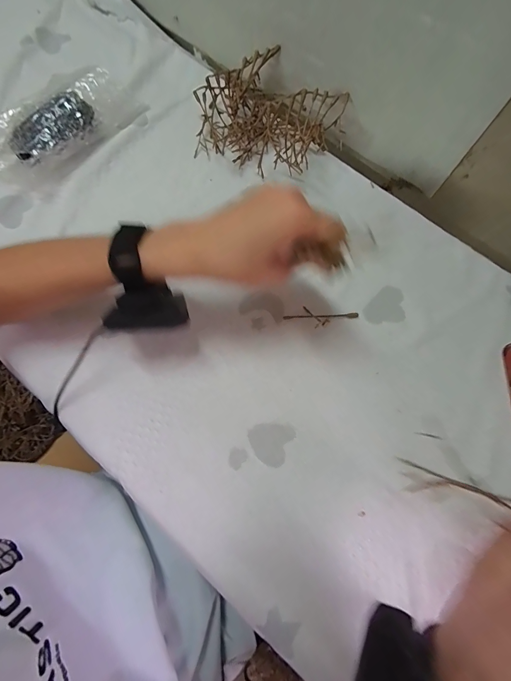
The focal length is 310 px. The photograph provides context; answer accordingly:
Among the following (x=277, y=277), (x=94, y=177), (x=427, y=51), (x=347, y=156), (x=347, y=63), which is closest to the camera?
(x=277, y=277)

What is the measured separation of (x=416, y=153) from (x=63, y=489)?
53.8cm

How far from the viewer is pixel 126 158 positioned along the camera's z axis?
0.404 meters

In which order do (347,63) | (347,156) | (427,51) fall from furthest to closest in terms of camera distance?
(347,156)
(347,63)
(427,51)

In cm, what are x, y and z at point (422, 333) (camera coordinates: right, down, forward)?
(18.8, -0.8, 34.9)

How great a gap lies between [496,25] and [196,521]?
51.1cm

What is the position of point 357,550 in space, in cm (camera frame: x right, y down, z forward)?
(9.5, 19.5, 28.9)

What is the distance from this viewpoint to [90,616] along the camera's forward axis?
0.923ft

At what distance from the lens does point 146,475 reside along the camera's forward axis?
30.7cm

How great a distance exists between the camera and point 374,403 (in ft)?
1.062

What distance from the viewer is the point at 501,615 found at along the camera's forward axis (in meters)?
0.177

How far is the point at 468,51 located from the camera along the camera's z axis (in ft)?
0.931

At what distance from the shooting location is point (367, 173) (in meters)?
0.447

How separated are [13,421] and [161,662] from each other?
1.962 feet

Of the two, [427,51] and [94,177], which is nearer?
[427,51]

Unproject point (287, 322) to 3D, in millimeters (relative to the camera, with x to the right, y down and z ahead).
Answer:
(36, -20, 346)

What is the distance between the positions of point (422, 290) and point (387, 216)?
102 millimetres

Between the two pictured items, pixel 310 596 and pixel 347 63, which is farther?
pixel 347 63

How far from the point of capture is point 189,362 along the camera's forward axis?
33.6 cm

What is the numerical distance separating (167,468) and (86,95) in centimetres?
45.1

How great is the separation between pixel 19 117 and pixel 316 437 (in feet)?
1.670

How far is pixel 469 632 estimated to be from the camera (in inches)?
7.51

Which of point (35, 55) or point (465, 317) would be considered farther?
point (35, 55)
